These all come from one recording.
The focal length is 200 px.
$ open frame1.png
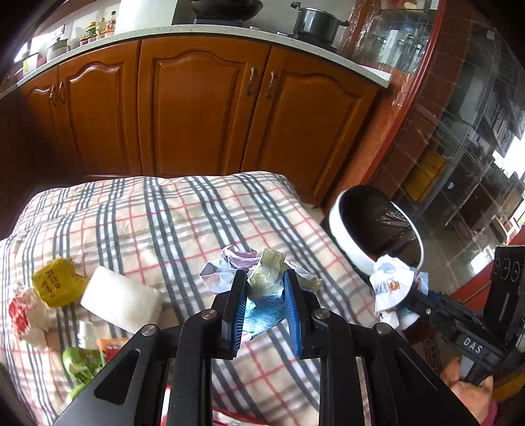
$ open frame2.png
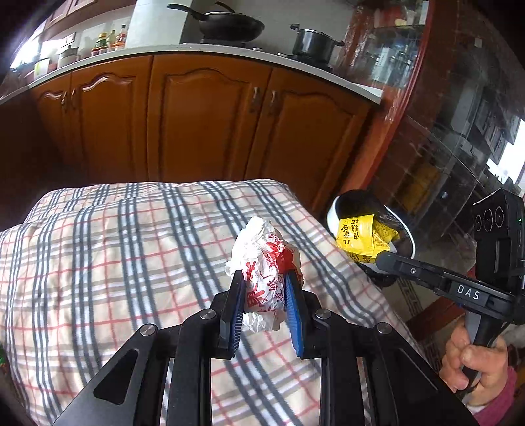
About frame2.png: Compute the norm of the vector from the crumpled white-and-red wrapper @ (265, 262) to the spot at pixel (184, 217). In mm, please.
225 mm

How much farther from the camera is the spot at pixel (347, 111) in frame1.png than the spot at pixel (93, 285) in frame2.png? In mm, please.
533 mm

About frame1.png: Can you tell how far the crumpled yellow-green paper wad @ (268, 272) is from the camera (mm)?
114 mm

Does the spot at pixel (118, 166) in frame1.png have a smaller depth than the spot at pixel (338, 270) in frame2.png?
no

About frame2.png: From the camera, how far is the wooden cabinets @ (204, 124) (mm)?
758 mm

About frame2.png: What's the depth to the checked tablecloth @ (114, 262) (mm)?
215 mm

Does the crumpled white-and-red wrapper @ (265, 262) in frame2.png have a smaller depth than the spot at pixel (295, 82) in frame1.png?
yes

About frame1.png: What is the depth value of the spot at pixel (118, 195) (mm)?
342 mm

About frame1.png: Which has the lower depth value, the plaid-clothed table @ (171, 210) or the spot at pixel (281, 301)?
the spot at pixel (281, 301)

